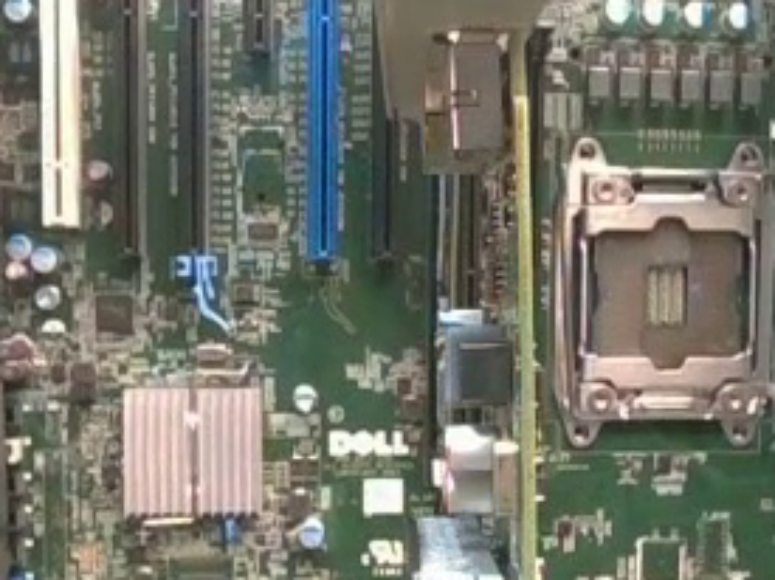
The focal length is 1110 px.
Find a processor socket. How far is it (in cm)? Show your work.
Position in the image: (663, 251)
Edge pixels: (662, 422), (666, 168)
Span in pixels = √((666 − 662)² + (422 − 168)²) = 254 px
Real span ≈ 8.5 cm
Depth = focal length × real span ÷ span in pixels = 1110 × 8.5 ÷ 254 = 37.1 cm
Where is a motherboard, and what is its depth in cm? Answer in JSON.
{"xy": [257, 319], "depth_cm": 36.4}
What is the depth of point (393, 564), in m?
0.376
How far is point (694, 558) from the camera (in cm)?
38.7
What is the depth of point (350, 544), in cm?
37.4
